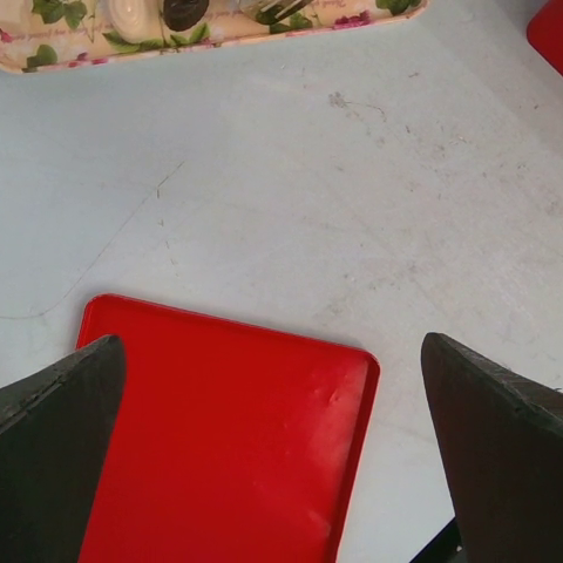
range to the floral tray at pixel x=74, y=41 from gripper tips: 0.289 metres.
